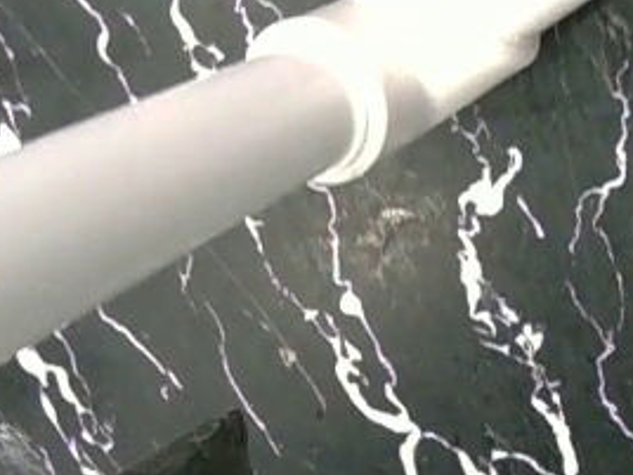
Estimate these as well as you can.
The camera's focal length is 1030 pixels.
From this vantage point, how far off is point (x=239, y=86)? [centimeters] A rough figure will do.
about 19 centimeters
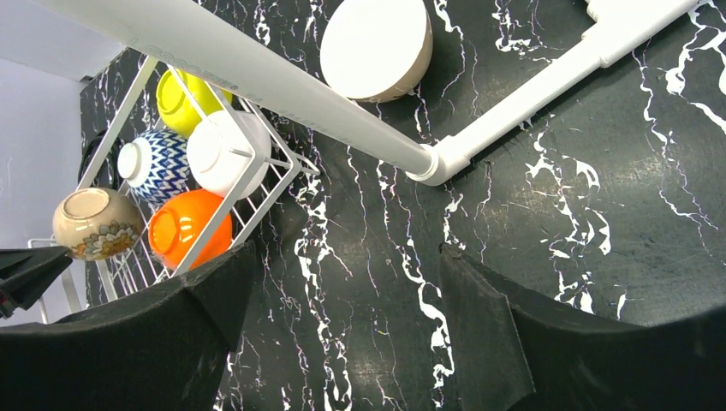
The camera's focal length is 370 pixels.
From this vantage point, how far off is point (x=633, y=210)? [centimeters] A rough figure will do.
about 29 centimeters
